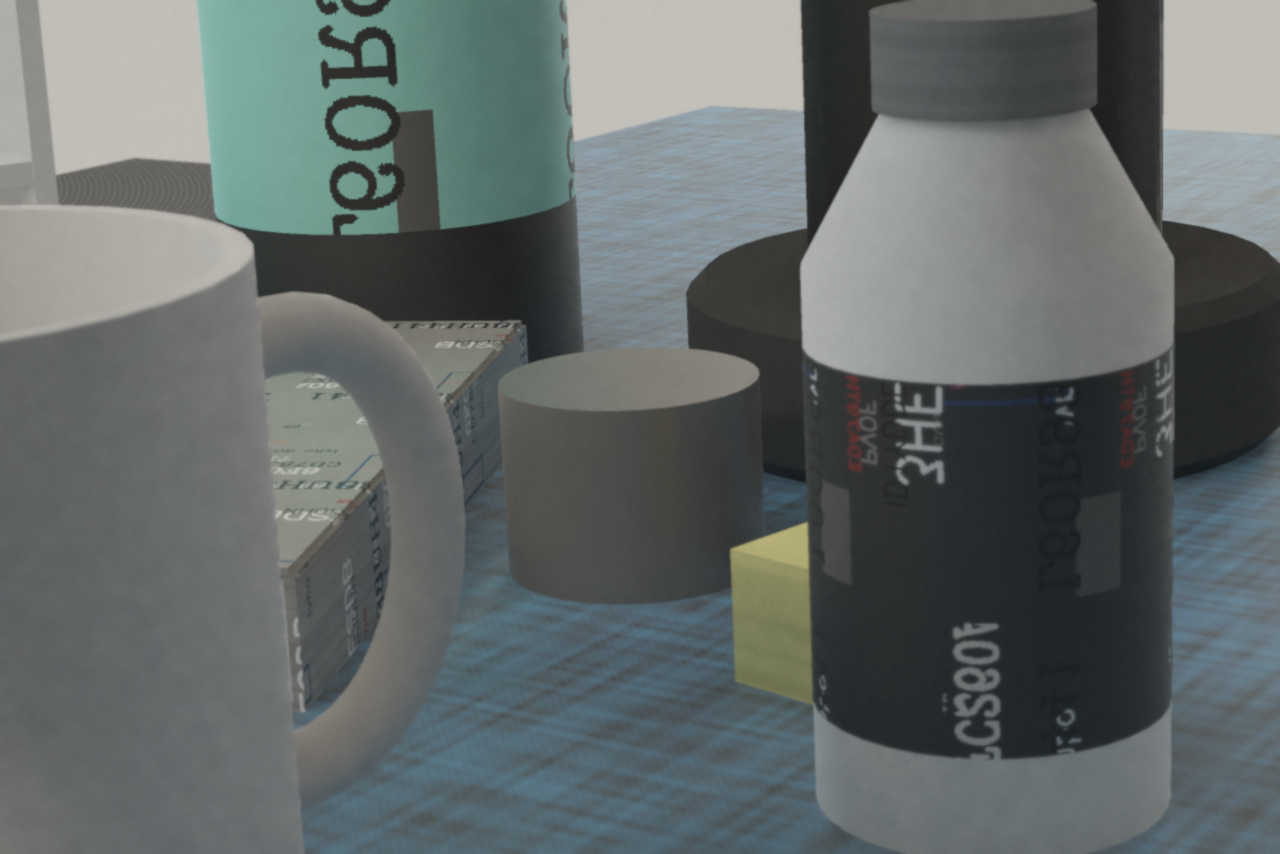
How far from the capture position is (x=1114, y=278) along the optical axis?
1.128 ft

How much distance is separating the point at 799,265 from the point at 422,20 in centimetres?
10.3

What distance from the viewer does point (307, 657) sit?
1.403 feet

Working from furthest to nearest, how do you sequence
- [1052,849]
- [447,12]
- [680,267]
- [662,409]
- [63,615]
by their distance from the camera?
[680,267] > [447,12] > [662,409] > [1052,849] > [63,615]

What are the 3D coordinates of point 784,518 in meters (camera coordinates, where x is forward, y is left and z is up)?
(0.518, -0.028, -0.018)

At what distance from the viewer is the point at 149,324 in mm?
268

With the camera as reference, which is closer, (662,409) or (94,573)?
(94,573)

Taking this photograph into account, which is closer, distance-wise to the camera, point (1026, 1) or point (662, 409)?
point (1026, 1)

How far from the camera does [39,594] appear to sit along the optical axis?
0.263 m

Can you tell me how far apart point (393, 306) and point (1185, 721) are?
0.262m

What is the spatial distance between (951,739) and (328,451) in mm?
169

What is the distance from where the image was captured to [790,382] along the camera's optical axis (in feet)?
1.746

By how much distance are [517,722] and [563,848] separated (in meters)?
0.050

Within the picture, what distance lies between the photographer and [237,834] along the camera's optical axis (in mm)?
288

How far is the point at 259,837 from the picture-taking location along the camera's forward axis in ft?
0.960

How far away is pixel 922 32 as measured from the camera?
0.344 m

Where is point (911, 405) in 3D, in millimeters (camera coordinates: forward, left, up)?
(346, -35, 3)

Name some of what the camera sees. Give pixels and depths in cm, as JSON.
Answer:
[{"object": "mug", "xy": [187, 540], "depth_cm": 27.6}, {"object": "bottle", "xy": [989, 451], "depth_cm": 34.5}]
